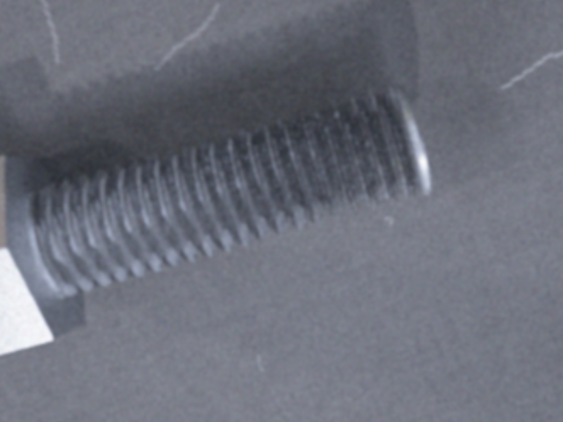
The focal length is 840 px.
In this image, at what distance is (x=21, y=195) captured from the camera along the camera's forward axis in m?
0.111

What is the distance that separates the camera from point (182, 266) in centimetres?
13.4

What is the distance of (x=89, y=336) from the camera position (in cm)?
13.9

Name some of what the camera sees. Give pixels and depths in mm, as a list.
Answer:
- bolt [143,216]: 109 mm

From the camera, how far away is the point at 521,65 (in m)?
0.122

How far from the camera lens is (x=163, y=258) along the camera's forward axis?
11.1 centimetres

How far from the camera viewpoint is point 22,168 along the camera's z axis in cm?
11.5
